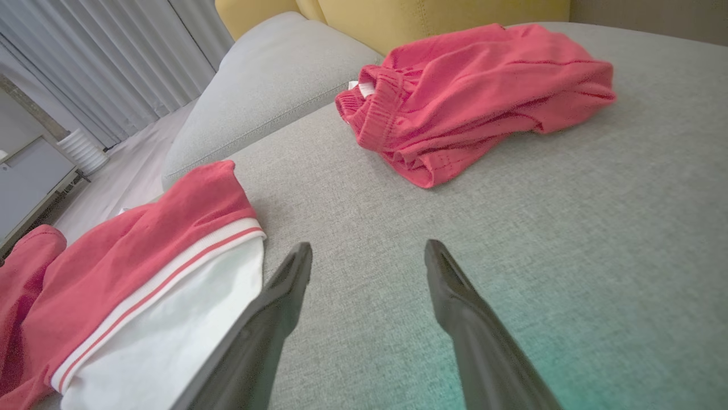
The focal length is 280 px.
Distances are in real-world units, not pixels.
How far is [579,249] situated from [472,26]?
1.617 ft

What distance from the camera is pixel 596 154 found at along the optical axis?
0.155 meters

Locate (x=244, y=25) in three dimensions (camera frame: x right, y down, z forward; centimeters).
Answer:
(-99.9, -168.2, 228.6)

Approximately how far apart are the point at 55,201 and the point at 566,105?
3.585 metres

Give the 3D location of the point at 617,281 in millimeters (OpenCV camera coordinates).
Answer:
(105, 22, 113)

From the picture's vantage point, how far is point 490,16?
18.11 inches

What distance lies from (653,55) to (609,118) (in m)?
0.104

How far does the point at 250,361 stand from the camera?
0.064m

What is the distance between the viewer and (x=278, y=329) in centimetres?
7.7

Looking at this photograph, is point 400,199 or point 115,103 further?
point 115,103

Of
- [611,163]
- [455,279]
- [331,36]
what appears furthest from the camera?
[331,36]

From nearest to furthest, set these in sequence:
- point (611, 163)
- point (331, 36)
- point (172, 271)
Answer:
point (611, 163), point (172, 271), point (331, 36)

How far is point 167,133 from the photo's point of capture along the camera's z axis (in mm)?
2523

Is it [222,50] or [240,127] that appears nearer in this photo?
[240,127]

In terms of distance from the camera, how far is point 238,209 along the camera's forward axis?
0.652 ft

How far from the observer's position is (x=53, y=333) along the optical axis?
0.567 feet

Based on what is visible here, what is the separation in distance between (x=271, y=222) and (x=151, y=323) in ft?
0.316

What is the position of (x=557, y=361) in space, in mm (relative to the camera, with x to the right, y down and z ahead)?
(73, 51, 104)

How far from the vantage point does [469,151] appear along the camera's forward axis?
178 millimetres

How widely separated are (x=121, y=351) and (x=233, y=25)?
2905 mm

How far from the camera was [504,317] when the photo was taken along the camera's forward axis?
120 mm

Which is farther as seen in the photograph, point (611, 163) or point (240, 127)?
point (240, 127)

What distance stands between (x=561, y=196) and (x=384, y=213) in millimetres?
97
